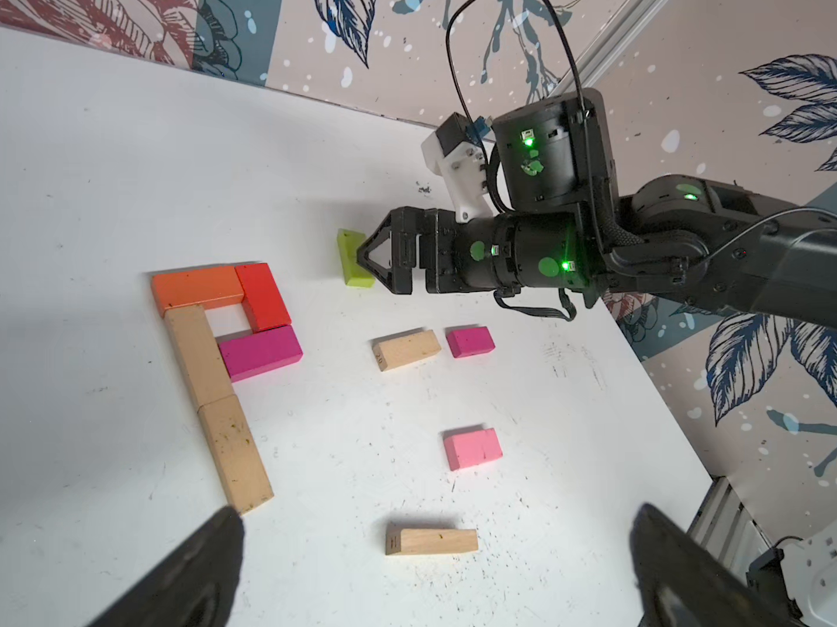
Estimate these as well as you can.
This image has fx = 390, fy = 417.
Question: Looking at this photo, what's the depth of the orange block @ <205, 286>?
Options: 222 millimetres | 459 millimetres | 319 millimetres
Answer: 319 millimetres

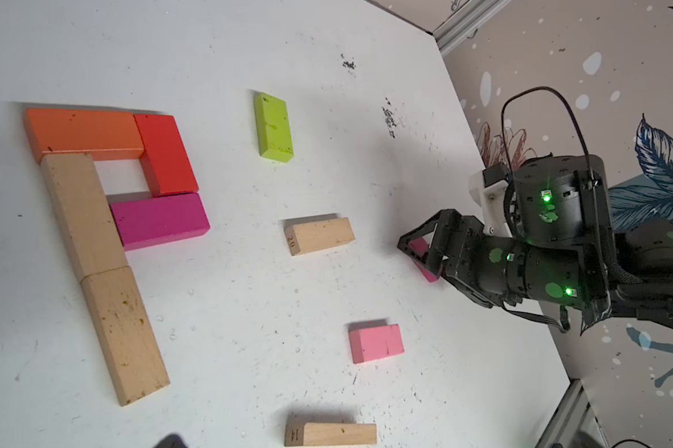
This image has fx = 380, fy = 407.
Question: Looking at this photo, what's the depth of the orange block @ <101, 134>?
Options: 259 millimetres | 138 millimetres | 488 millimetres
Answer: 259 millimetres

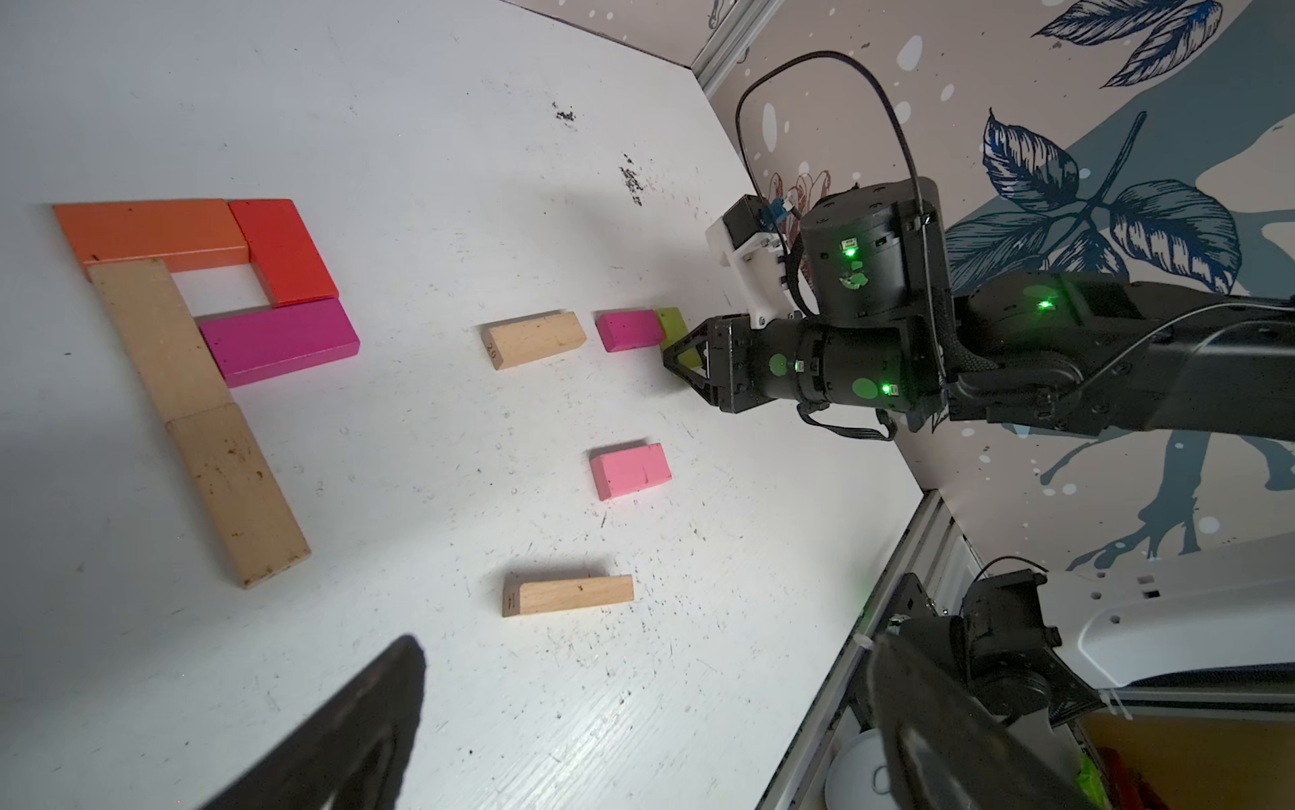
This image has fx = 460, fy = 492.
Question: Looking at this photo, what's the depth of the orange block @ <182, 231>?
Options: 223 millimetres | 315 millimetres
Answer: 223 millimetres

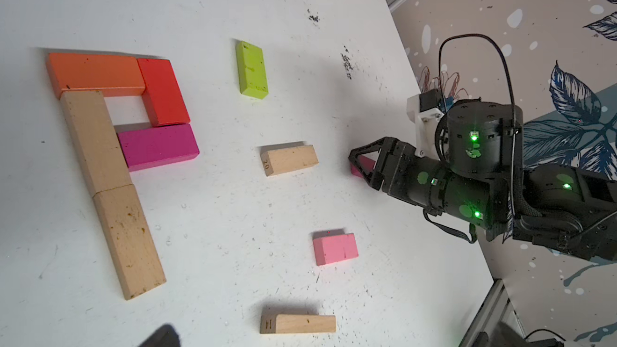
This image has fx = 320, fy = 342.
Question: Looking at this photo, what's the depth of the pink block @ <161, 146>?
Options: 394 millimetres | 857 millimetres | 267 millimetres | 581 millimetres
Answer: 267 millimetres

